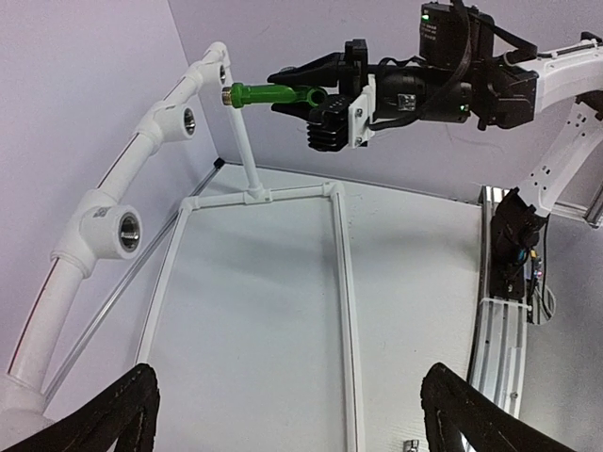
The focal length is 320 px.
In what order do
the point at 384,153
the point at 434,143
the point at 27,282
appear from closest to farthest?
the point at 27,282
the point at 434,143
the point at 384,153

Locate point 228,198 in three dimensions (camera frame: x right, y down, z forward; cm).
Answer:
(-16.0, -5.4, 78.0)

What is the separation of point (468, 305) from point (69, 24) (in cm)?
91.0

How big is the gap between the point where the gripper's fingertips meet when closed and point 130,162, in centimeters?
22.7

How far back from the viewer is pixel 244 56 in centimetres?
68.0

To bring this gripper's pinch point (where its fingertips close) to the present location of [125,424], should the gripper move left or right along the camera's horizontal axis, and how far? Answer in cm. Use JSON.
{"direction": "left", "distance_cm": 4.8}

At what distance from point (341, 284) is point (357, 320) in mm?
78

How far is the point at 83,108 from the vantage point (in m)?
0.517

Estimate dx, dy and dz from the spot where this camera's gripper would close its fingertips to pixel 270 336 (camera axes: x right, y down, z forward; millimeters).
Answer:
(-40, 151, 441)

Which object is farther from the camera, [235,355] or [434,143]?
[434,143]

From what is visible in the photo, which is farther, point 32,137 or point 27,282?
point 27,282

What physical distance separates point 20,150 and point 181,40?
481mm

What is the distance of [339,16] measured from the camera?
532 mm

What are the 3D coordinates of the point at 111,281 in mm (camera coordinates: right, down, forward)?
(-427, 143, 663)

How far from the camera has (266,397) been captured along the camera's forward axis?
1.503ft

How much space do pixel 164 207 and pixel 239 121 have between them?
33.4 centimetres

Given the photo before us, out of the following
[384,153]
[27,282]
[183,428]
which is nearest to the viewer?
[183,428]

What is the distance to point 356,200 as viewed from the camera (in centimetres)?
73.5

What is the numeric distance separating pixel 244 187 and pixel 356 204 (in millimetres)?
294

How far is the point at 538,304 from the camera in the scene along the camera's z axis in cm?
46.2

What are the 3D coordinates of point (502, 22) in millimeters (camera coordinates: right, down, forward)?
(366, -347, 404)

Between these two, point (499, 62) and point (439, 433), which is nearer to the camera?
point (439, 433)

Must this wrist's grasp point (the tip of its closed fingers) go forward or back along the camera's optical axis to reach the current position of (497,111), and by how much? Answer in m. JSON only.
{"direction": "forward", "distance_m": 0.171}

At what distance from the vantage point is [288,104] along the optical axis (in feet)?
1.021

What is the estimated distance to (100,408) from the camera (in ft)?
0.204

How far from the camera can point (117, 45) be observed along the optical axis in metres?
0.541

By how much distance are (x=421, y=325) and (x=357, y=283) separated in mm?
143
